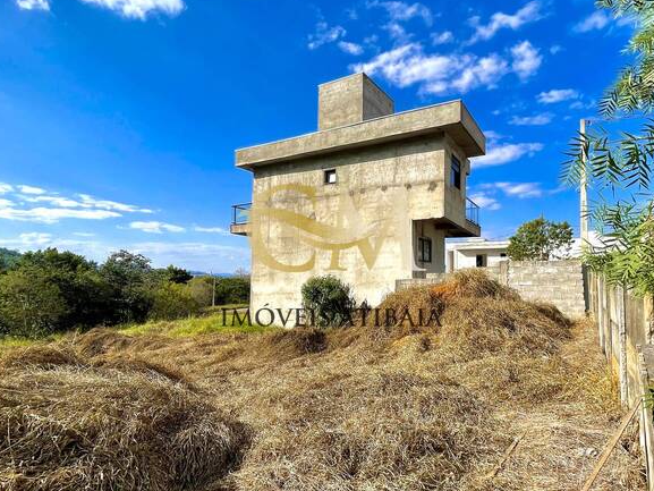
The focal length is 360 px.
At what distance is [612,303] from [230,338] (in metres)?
7.44

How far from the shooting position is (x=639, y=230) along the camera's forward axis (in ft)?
3.71

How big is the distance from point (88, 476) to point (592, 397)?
421 centimetres

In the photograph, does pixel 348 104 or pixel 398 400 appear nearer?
pixel 398 400

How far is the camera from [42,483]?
1755 mm

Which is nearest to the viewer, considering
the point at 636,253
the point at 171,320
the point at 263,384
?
the point at 636,253

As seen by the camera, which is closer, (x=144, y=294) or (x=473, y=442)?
(x=473, y=442)

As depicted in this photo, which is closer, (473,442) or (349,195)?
(473,442)

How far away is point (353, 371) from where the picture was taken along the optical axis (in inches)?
194

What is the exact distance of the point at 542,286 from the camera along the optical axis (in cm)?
775

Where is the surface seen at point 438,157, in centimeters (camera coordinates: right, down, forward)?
(282, -224, 912)

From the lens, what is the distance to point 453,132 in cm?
921

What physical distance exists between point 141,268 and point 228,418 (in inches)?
847

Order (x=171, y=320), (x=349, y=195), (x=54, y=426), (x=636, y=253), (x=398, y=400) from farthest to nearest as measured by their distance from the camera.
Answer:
(x=171, y=320) → (x=349, y=195) → (x=398, y=400) → (x=54, y=426) → (x=636, y=253)

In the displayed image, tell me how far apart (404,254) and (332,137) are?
394cm

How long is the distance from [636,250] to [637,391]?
2.07m

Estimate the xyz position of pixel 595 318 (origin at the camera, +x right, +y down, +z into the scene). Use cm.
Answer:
(497, 134, 655)

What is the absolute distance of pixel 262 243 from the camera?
463 inches

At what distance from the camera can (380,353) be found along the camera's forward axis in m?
6.36

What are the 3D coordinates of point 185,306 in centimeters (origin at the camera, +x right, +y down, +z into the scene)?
(-584, 252, 1481)

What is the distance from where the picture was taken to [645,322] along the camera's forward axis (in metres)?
2.71

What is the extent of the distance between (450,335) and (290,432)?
164 inches

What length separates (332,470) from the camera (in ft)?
7.52
